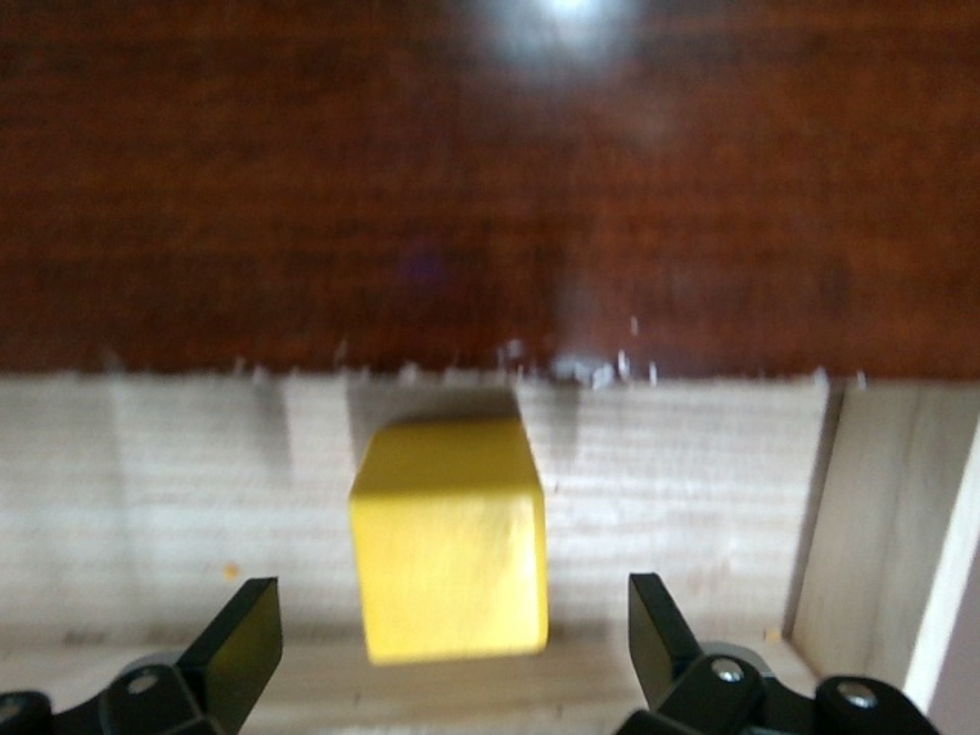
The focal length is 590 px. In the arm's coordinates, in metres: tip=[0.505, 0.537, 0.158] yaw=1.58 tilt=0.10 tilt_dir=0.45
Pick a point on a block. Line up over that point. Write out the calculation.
Block: at (449, 536)
Spot straight below the gripper: (454, 585)
Error right in the picture ~ -0.001 m
Error up in the picture ~ 0.021 m
Picture right, in the arm's axes = (cos(yaw), sin(yaw)) = (cos(1.58), sin(1.58)) = (-0.009, 1.000)
Picture up, in the arm's axes = (-sin(yaw), cos(yaw)) = (-1.000, -0.009)
Move = error right * picture right + error up * picture up = -0.001 * (-0.009, 1.000) + 0.021 * (-1.000, -0.009) = (-0.021, -0.001) m
New position = tip + move = (0.505, 0.537) + (-0.021, -0.001) = (0.484, 0.536) m
Distance to move = sqrt((-0.021)**2 + (-0.001)**2) = 0.021 m
Lined up already (within 0.02 m)? 0.021 >= 0.02, so no
